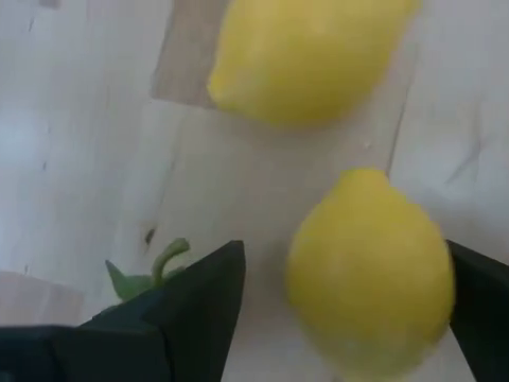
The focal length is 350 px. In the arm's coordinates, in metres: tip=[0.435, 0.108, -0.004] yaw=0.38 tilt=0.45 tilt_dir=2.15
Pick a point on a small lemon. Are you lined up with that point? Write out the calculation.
Small lemon: at (369, 270)
Spot straight below the gripper: (338, 252)
Gap right in the image ≈ 0.008 m
Gap up in the image ≈ -0.002 m
Image right, in the arm's axes = (cos(yaw), sin(yaw)) = (cos(0.38), sin(0.38)) = (0.929, 0.371)
Image up, in the arm's axes = (-sin(yaw), cos(yaw)) = (-0.371, 0.929)
Move = gap right * image right + gap up * image up = 0.008 * (0.929, 0.371) + (-0.002) * (-0.371, 0.929) = (0.008, 0.001) m
Goal = tip + move = (0.435, 0.108) + (0.008, 0.001) = (0.443, 0.109) m
Length of the move = sqrt(0.008^2 + 0.001^2) = 0.008 m
Lined up (within 0.02 m)? 0.008 < 0.02, so yes
